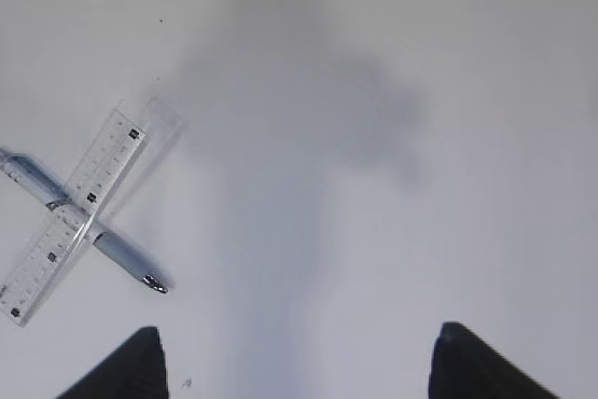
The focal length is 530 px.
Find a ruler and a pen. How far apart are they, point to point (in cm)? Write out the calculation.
Ruler: pixel (119, 143), depth: about 32.4 cm
Pen: pixel (21, 167), depth: about 34.6 cm
Offset in the image plane: about 7.1 cm
Depth offset = 34.6 - 32.4 = 2.2 cm
Straight-line distance = sqrt(offset in the image plane^2 + depth offset^2) = sqrt(7.1^2 + 2.2^2) = 7.4 cm
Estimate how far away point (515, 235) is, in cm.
31.4
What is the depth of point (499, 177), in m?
0.313
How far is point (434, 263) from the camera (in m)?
0.320
